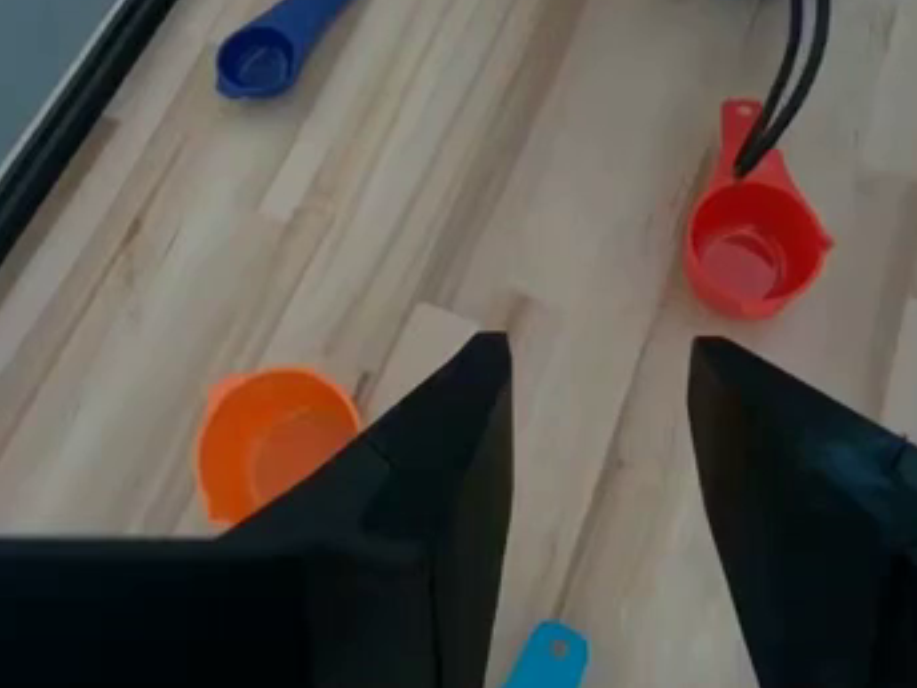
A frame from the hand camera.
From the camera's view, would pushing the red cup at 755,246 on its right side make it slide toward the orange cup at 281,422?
yes
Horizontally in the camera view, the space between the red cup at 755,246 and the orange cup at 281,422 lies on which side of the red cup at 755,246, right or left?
left
